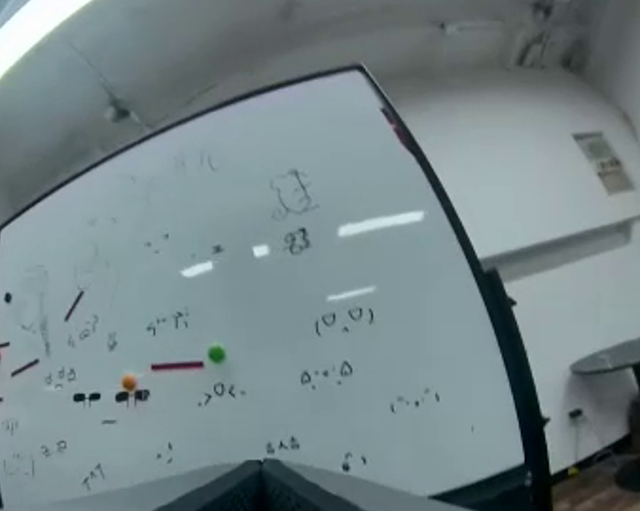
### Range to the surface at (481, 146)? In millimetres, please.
2081 millimetres.

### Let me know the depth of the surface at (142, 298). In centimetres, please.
Close to 50.2 centimetres.

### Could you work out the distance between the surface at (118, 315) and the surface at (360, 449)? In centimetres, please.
Approximately 53.5 centimetres.

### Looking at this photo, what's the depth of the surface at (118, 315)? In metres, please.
About 0.493 metres.

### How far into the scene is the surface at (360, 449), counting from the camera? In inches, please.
Depth: 14.9 inches.

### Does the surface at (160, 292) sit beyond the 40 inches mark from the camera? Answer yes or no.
no

